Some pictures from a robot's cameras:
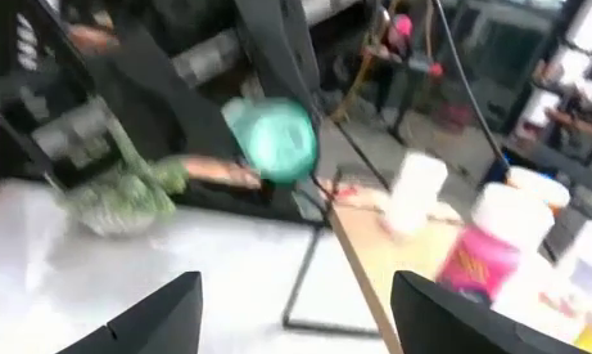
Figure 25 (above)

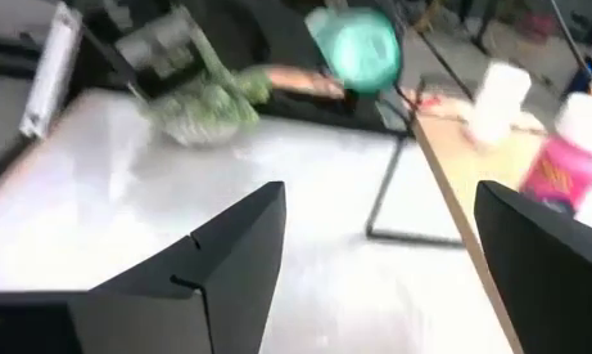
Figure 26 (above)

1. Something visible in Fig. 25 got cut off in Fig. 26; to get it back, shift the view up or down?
up
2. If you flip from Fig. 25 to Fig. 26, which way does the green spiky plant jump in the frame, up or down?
up
